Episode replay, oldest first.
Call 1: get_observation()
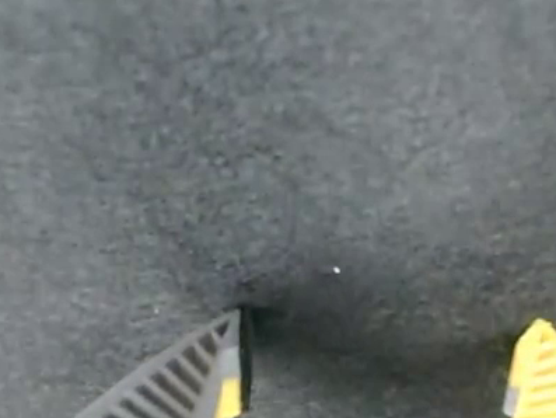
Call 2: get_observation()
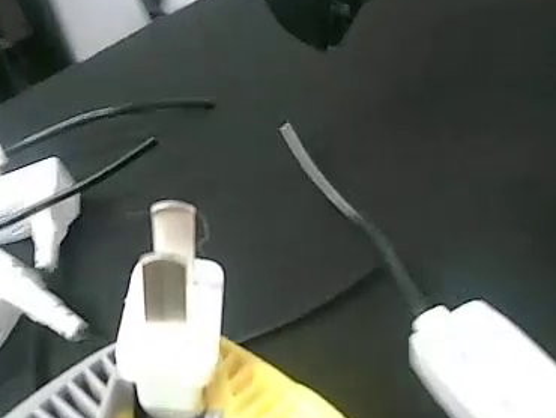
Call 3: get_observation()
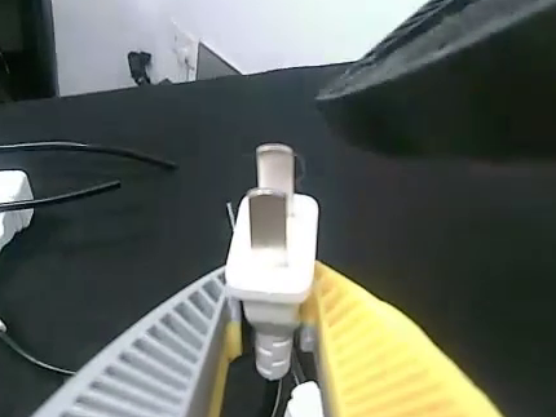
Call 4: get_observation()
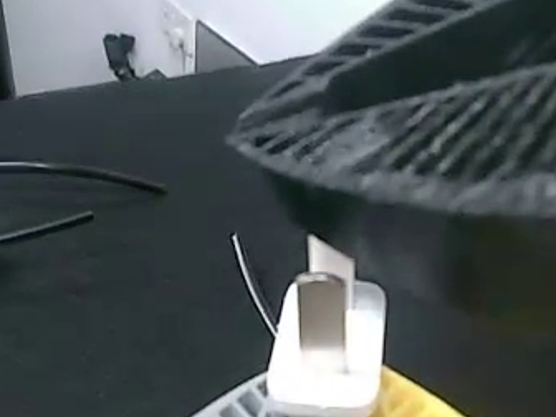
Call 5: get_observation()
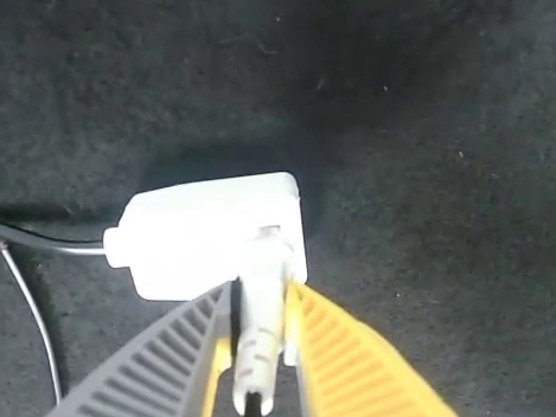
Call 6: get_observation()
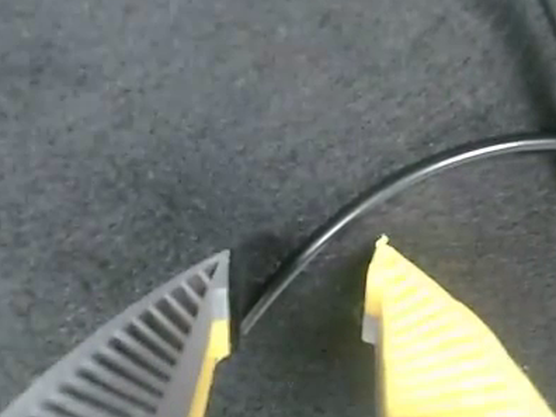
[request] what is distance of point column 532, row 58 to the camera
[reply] 12 cm
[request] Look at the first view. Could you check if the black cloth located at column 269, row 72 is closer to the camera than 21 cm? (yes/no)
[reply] yes
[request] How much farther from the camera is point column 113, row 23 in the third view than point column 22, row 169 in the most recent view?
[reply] 139 cm
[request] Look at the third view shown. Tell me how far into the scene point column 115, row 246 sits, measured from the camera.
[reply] 33 cm
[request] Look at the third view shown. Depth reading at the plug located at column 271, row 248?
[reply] 11 cm
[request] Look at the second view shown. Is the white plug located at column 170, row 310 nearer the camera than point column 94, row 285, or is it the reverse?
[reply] the white plug located at column 170, row 310
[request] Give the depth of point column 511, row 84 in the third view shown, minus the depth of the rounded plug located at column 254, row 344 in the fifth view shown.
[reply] -4 cm
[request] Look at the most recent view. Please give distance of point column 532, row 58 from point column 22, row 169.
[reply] 10 cm
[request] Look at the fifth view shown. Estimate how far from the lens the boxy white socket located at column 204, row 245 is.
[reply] 15 cm
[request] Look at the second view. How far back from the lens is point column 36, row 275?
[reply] 29 cm
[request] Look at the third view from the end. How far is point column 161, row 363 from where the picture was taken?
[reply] 31 cm
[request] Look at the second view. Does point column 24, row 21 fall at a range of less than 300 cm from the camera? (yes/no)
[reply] yes
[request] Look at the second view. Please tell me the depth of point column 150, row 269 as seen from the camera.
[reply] 10 cm
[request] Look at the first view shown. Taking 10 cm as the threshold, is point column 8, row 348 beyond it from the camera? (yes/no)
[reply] yes
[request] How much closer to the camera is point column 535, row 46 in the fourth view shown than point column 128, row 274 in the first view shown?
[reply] 11 cm
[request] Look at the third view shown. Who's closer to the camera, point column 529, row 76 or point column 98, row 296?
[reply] point column 529, row 76
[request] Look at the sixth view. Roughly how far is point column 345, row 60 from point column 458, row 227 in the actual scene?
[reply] 4 cm
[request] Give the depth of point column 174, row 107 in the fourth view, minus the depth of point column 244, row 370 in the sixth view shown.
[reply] 33 cm
